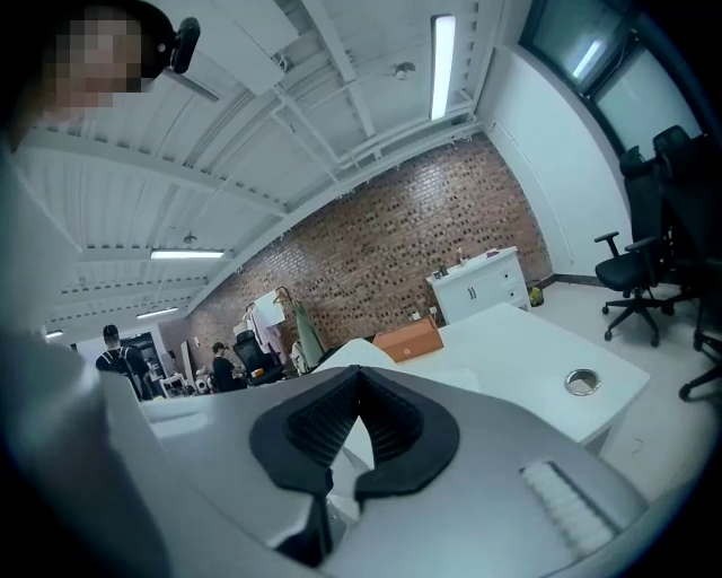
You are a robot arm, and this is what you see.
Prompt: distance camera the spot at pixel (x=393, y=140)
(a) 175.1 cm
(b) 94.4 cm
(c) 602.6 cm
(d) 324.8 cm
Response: (a)

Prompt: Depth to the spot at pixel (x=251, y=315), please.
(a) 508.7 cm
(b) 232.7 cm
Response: (b)

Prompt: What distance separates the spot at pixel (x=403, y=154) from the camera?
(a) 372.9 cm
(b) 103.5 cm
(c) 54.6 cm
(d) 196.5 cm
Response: (d)

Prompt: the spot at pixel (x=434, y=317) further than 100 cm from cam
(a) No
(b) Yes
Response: (b)

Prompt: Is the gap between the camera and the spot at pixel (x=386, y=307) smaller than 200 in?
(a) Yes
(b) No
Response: (a)

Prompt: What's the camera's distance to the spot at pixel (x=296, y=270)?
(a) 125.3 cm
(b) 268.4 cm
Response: (b)

